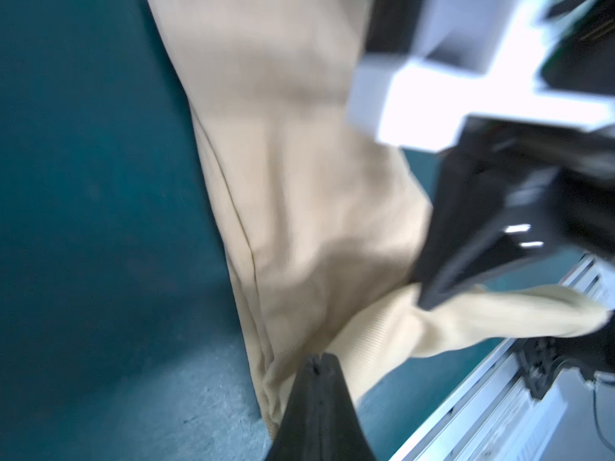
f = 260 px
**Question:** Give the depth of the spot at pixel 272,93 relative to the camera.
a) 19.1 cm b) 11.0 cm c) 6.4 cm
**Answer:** a

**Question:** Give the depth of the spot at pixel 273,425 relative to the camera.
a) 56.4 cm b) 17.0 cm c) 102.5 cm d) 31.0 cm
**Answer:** b

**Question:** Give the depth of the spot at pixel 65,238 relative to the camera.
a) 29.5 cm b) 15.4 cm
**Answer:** b

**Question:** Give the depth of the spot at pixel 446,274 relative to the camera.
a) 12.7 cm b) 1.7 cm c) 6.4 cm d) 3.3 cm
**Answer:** a

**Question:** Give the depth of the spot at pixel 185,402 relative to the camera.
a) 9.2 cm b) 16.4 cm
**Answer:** b

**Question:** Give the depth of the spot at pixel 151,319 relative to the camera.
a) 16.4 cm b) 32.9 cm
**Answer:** a

